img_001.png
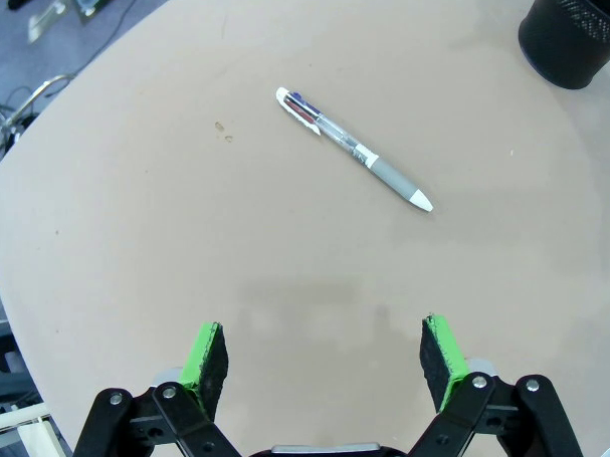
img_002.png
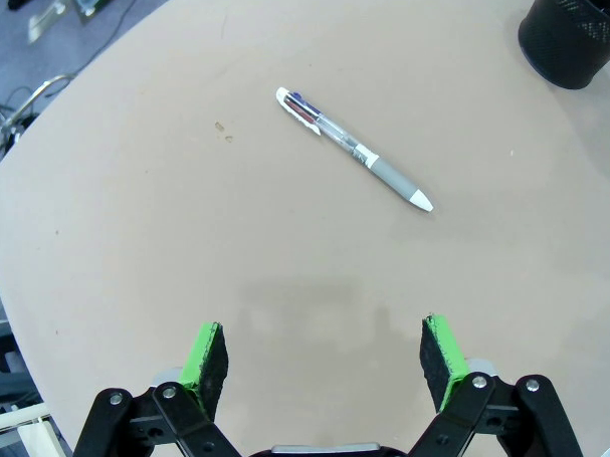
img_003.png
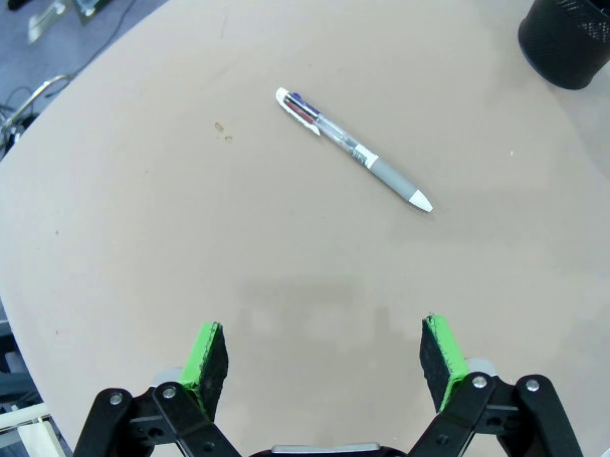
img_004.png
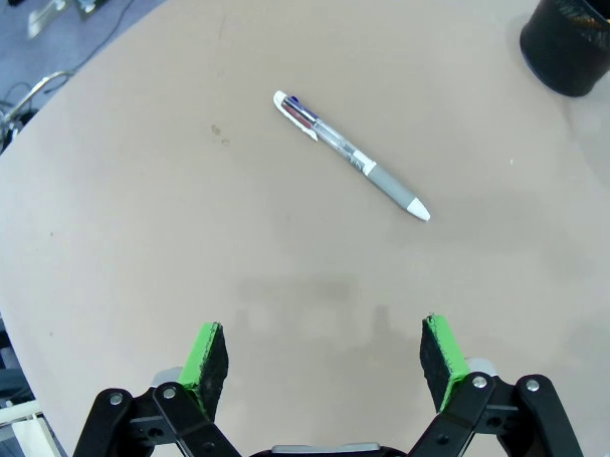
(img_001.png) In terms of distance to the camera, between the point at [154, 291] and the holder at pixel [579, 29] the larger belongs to the point at [154, 291].
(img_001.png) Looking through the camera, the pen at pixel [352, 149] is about 10 inches away.
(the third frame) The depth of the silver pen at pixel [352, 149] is 10 inches.
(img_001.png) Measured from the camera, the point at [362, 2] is 10 inches away.
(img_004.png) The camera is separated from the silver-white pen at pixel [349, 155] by 10 inches.
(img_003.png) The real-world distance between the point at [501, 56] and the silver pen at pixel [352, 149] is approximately 6 inches.
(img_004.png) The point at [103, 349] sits 10 inches from the camera.
